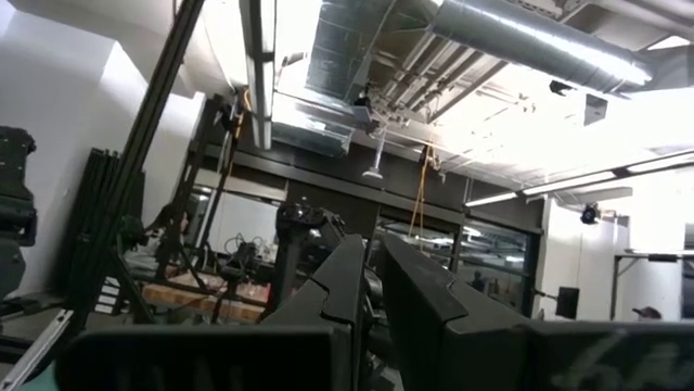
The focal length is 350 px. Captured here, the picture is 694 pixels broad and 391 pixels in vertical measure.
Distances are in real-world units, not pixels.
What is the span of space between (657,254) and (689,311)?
1.898 ft

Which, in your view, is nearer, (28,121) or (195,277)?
(195,277)

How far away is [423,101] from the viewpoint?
334.7 centimetres

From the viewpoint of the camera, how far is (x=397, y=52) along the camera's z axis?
9.408ft

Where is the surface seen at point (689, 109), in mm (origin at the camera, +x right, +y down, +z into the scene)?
(2462, -589, 2487)

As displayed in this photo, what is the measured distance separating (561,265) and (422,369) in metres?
5.217

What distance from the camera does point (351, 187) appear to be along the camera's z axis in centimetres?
465.5

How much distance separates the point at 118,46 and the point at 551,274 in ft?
18.243

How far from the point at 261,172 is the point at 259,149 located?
29.9cm

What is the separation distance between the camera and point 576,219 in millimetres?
4487

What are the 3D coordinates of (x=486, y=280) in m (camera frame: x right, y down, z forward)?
(1.877, 1.179, 4.651)

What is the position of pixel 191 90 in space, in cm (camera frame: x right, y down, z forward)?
(-168.6, -110.8, 383.8)

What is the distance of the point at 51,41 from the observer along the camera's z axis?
10.519 ft

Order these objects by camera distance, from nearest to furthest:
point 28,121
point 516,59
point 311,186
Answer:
point 516,59
point 28,121
point 311,186

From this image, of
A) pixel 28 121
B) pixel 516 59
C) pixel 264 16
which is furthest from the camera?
pixel 28 121

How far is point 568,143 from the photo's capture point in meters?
3.414

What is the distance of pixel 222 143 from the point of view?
3.812 m

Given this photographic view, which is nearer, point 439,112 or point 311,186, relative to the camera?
point 439,112

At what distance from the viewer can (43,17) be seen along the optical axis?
3.225 metres

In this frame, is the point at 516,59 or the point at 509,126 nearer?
the point at 516,59

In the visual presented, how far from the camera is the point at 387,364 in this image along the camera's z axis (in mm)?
570

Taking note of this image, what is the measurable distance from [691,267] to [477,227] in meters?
2.138

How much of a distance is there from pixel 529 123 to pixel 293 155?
275.4 centimetres
